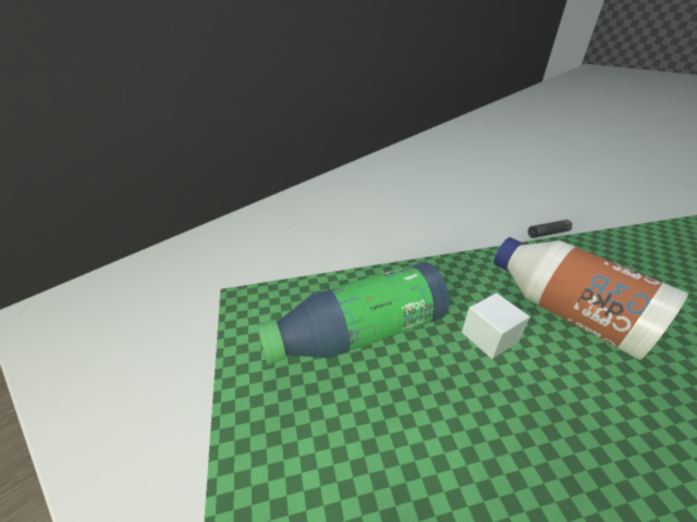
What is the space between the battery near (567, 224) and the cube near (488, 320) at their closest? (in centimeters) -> 15 centimetres
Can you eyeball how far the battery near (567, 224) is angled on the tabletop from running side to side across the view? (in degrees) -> 17°
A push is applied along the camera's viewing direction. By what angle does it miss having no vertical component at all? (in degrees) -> 38°
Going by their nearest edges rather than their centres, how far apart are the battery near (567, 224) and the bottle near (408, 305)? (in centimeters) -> 18 centimetres
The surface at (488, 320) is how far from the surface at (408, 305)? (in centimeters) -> 6 centimetres
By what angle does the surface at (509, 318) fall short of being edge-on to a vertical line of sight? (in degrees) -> 90°
